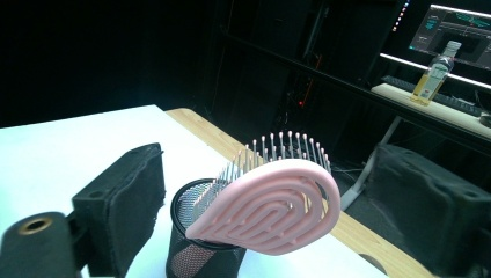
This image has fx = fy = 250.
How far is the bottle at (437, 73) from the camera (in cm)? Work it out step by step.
True span ≈ 7.2 cm
Edge pixels: (429, 67), (445, 78)
Span in the image = √((445 − 429)² + (78 − 67)²) = 19 px
Depth = focal length × true span / span in the image = 250 × 7.2 / 19 = 94.7 cm
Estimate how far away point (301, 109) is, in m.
1.969
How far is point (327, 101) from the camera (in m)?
1.735
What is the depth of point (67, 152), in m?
0.400
